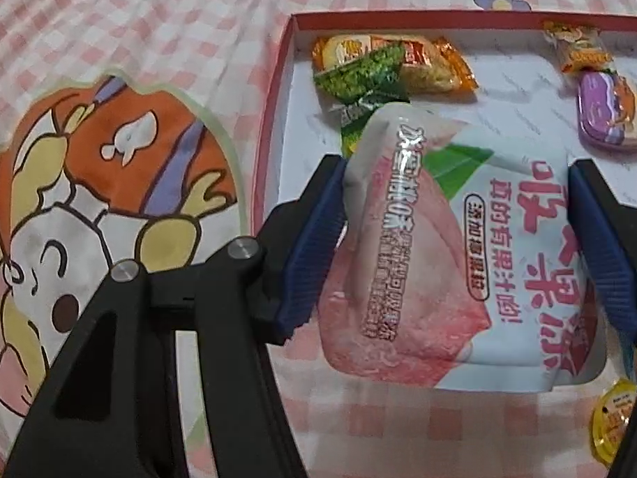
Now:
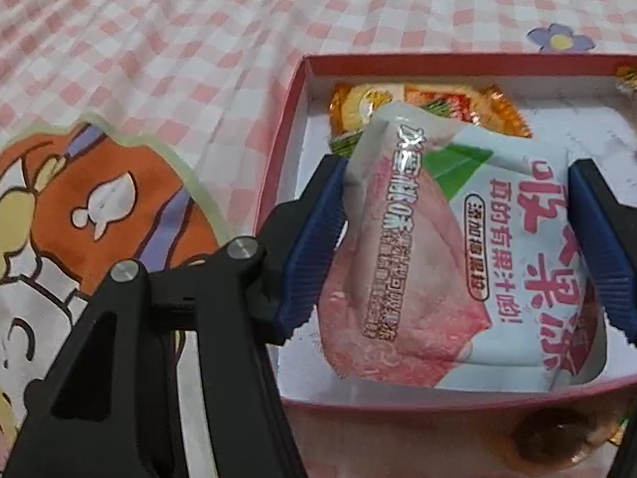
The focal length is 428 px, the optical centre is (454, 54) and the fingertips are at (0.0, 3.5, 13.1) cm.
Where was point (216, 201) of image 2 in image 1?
[224, 127]
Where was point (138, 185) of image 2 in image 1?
[159, 121]
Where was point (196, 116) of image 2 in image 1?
[203, 66]
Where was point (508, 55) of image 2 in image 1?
[454, 11]
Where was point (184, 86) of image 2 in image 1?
[190, 45]
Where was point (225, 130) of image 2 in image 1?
[229, 74]
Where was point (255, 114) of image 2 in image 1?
[253, 60]
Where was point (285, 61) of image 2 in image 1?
[274, 22]
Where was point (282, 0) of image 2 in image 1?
out of view
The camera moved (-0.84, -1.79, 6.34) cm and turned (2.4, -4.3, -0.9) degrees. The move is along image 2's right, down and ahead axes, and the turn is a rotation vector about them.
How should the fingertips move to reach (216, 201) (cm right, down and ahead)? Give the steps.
Same point in image 1: (224, 127)
Lens distortion: too large to triangulate
Depth ≈ 17.0 cm
Right of the camera ≈ -11.2 cm
Down from the camera ≈ 6.9 cm
From the fingertips = (right, down, depth) - fingertips = (-11.2, 6.9, 17.0) - (0.0, 3.5, 13.1) = (-11.2, 3.4, 3.9) cm
Would the fingertips close on that exact spot? no
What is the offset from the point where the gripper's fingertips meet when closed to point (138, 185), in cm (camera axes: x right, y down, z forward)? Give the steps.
Same point in image 1: (159, 121)
Lens distortion: too large to triangulate
Depth ≈ 16.4 cm
Right of the camera ≈ -15.9 cm
Down from the camera ≈ 6.6 cm
From the fingertips = (right, down, depth) - fingertips = (-15.9, 6.6, 16.4) - (0.0, 3.5, 13.1) = (-15.9, 3.1, 3.3) cm
Would the fingertips close on that exact spot? no
